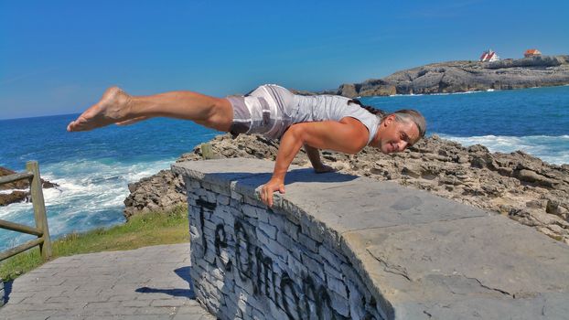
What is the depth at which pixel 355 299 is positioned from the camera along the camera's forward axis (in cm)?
265

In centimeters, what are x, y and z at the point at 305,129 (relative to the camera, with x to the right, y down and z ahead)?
(18, -25, 384)

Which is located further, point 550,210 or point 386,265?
point 550,210

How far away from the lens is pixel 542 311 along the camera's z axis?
1.81 meters

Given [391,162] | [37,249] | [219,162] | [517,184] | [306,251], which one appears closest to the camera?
[306,251]

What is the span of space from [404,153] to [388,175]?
4.34 m

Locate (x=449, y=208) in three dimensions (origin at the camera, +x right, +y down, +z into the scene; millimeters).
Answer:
(1102, 326, 3139)

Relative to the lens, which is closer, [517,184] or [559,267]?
[559,267]

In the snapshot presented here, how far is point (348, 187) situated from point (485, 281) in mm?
2028

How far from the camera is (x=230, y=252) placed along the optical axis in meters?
5.07

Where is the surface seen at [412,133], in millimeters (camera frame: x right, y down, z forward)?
(1066, -225, 3930)

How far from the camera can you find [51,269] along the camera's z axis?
8.46 meters

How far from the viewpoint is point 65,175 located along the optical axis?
3372 cm

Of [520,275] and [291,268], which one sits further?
[291,268]

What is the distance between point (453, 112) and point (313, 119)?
61138 millimetres

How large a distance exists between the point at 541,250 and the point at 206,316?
4442 millimetres

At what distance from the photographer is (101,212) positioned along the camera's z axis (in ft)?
64.0

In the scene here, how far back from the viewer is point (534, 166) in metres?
14.0

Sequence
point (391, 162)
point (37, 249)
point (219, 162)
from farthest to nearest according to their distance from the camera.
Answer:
point (391, 162), point (37, 249), point (219, 162)

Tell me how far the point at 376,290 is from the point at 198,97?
2322 millimetres

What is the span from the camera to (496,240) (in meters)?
2.52

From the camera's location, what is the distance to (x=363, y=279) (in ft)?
7.73

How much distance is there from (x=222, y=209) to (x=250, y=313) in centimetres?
112
